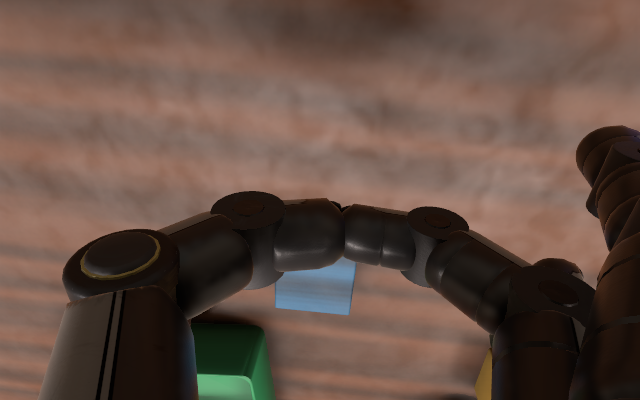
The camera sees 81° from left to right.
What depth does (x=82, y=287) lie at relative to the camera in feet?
0.297

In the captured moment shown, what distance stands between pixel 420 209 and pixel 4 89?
287 mm

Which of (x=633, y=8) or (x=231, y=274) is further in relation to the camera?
(x=633, y=8)

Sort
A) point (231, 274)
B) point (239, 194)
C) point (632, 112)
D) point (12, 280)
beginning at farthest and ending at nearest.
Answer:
point (12, 280) → point (632, 112) → point (239, 194) → point (231, 274)

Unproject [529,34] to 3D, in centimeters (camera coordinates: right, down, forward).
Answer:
(11.9, -9.4, 21.1)

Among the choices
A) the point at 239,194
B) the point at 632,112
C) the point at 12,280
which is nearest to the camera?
the point at 239,194

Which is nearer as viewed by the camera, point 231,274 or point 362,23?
point 231,274

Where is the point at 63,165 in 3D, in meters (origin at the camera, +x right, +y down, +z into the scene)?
(-0.192, -0.026, 0.279)

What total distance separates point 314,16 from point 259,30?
0.034 m

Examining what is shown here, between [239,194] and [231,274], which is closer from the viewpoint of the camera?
[231,274]

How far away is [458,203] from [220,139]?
0.175 m

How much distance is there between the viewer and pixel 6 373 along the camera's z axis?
1.380ft

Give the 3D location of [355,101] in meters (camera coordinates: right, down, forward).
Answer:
(0.023, -0.063, 0.238)

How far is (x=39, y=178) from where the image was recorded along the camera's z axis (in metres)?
0.286

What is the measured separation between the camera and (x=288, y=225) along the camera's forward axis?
0.410 ft

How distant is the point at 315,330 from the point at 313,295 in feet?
0.251

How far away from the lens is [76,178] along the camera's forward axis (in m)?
0.283

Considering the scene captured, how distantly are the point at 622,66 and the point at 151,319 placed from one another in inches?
10.68

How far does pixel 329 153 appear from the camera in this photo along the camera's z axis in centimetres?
25.7

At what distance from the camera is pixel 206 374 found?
11.91 inches

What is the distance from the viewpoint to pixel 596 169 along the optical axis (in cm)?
12.2

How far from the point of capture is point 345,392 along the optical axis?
38.9 centimetres

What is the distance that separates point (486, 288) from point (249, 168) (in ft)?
0.637
